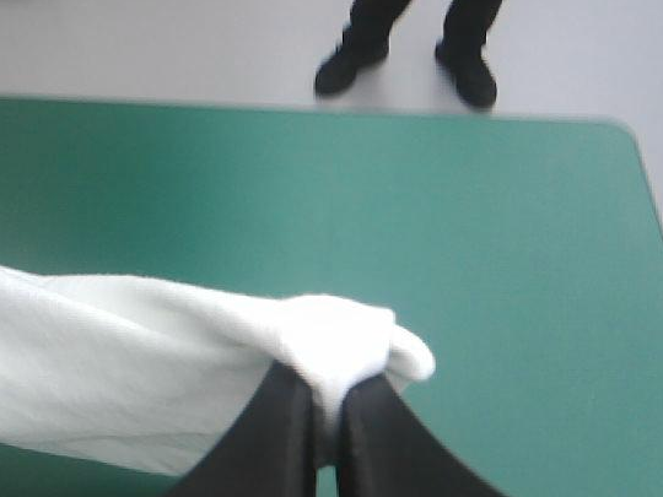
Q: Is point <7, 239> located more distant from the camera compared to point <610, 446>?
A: Yes
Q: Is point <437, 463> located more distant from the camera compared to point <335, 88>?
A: No
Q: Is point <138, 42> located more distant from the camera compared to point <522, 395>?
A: Yes
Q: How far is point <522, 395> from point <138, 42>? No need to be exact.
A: I'd say 1593mm.
